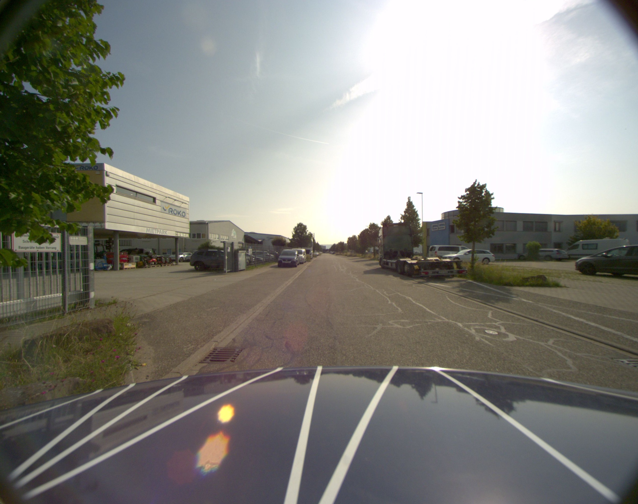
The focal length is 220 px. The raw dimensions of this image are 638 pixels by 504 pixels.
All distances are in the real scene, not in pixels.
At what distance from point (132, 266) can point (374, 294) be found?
2093cm

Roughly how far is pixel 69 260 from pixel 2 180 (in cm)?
552

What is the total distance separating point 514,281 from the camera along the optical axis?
9.44 metres

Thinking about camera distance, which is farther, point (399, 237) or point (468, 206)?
point (399, 237)

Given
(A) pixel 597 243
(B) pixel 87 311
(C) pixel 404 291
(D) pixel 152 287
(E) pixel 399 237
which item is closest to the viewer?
(B) pixel 87 311

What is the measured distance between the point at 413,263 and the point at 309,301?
8193 mm

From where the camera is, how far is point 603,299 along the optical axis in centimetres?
701

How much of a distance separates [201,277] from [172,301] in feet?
22.1

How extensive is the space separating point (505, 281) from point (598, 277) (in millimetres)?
7070

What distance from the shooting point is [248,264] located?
17.8 metres

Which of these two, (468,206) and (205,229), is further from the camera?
(205,229)

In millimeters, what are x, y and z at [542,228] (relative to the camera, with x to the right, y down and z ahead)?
(34122, -4003, 34386)

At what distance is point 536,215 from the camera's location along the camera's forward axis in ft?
111

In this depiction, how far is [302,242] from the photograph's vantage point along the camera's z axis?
31594 millimetres

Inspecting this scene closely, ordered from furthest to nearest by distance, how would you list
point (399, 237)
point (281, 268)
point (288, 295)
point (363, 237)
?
point (363, 237) → point (281, 268) → point (399, 237) → point (288, 295)

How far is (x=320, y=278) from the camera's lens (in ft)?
45.1

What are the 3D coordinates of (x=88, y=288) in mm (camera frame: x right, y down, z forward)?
(-5990, 875, 5801)

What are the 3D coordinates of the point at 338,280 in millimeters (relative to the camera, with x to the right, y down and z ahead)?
(1012, 1467, 12622)

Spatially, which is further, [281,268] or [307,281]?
[281,268]

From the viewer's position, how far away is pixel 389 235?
18624mm

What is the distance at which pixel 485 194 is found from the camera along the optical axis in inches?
463

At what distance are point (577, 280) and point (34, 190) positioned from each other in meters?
17.0

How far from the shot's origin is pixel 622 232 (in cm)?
3517
